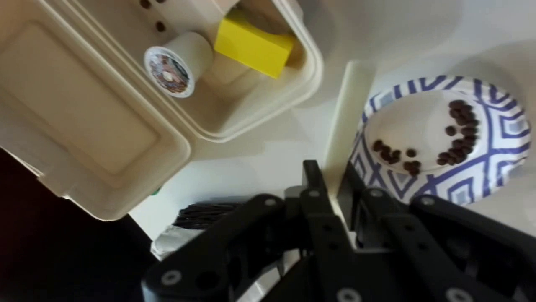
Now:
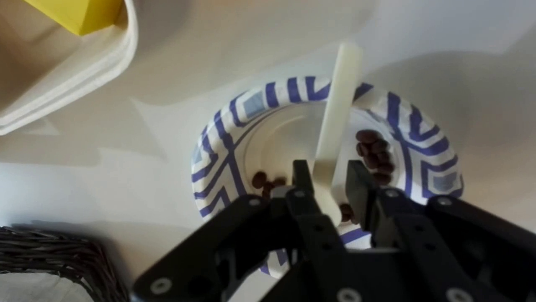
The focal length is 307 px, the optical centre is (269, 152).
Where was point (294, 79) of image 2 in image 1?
[411, 80]
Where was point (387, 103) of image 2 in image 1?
[473, 85]
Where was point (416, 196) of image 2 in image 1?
[497, 139]
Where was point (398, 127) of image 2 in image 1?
[481, 97]
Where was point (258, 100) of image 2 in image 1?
[389, 96]
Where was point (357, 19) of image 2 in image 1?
[444, 34]
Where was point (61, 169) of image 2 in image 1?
[236, 160]
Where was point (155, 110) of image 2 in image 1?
[305, 111]
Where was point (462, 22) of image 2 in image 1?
[517, 24]
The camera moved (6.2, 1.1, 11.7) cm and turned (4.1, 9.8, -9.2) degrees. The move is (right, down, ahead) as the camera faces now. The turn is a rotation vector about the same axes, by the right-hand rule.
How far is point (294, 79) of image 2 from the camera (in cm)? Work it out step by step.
Match in image 1: (411, 80)
Lens distortion: small
Without the rotation = (411, 80) rotated by (-4.1, -9.8, 9.2) degrees = (357, 124)
Shift in x = 357 - 294 = 63 px
Pixels from centre = 357 - 269 = 88 px
Depth = (focal length * move right - pixels from centre * move ahead) / shift = (307 * 6.2 - 88 * 11.7) / 63 = (1903.4 - 1029.6) / 63 = 873.8 / 63 = 13.9 cm
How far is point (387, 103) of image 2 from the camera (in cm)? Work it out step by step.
Match in image 1: (473, 85)
Lens distortion: small
Without the rotation = (473, 85) rotated by (-4.1, -9.8, 9.2) degrees = (409, 139)
Shift in y = 139 - 103 = 36 px
Pixels from centre = 139 - 152 = -13 px
Depth = (focal length * move down - pixels from centre * move ahead) / shift = (307 * 1.1 - (-13) * 11.7) / 36 = (337.7 - (-152.1)) / 36 = 489.8 / 36 = 13.6 cm
